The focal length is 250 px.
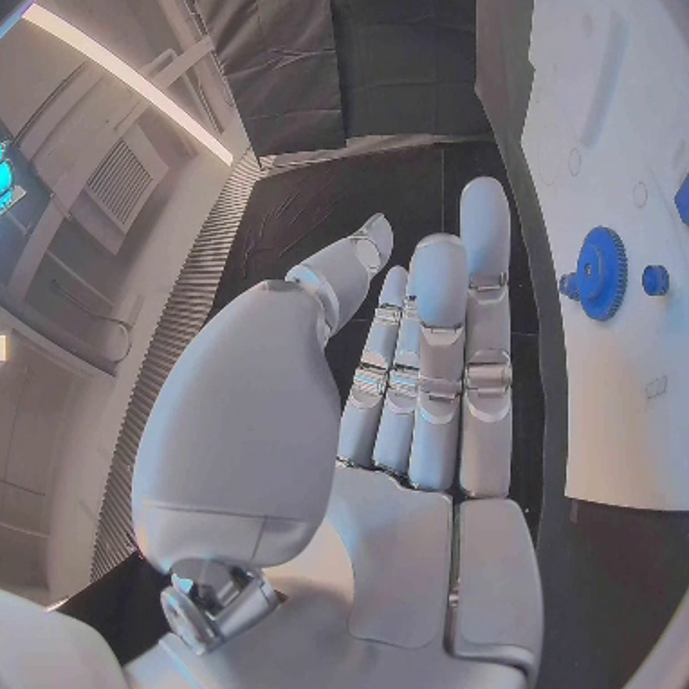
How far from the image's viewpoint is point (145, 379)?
1.032 m

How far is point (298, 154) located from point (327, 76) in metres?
0.470

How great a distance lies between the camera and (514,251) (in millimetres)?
732

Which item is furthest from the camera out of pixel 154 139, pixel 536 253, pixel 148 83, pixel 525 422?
pixel 154 139

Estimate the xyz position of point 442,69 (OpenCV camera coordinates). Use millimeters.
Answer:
(453, -939, 758)

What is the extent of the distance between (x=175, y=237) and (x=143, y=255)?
37.0cm

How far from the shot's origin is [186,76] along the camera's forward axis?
1.496 m

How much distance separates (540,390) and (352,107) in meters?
1.215

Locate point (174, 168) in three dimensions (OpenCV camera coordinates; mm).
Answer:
(-1465, -1215, 1581)

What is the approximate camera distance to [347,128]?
42.18 inches

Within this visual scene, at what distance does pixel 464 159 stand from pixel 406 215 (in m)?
0.384

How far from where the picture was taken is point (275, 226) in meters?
1.091

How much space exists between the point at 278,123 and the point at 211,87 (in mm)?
1753

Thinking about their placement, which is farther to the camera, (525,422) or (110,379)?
(110,379)

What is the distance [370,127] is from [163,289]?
4.617 ft

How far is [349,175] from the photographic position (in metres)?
1.056

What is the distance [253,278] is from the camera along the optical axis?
1.014 meters

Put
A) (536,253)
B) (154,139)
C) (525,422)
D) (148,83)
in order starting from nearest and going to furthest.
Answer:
(536,253)
(525,422)
(148,83)
(154,139)

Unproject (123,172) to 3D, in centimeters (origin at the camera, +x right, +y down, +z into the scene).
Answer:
(-158.9, -98.6, 114.0)

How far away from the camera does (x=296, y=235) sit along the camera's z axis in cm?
102.2

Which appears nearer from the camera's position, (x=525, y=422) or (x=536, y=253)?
(x=536, y=253)

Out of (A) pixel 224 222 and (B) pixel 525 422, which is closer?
(B) pixel 525 422

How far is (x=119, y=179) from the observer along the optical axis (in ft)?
3.703
